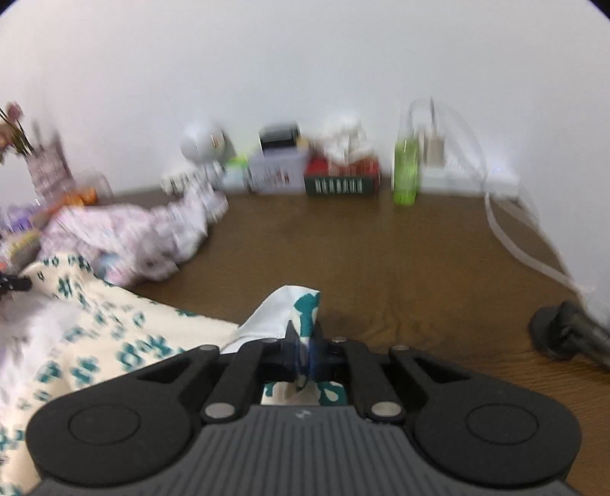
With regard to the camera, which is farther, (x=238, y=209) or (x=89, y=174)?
(x=89, y=174)

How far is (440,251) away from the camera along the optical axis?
0.29 m

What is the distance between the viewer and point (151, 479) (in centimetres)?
3.2

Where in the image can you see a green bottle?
[406, 172]

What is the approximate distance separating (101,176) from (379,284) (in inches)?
32.46

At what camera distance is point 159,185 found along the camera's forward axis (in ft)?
2.02

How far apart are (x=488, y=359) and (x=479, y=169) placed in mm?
331

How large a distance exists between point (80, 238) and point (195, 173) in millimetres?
254

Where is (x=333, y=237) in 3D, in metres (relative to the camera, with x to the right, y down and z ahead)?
(0.034, -0.024, 0.337)

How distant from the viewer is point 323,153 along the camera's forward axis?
16.68 inches

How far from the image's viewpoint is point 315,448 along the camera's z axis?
44 mm

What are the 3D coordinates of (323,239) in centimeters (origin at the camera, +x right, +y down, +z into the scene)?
(2.2, -2.3, 33.8)

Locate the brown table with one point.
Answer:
(381, 248)

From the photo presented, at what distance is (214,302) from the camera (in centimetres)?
27.4

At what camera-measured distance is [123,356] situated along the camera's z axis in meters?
0.21

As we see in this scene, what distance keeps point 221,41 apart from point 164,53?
5.50 inches

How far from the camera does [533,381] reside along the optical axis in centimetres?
15.2

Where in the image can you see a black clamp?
(564,332)

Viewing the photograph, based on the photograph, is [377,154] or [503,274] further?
[377,154]

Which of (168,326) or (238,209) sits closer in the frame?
(168,326)
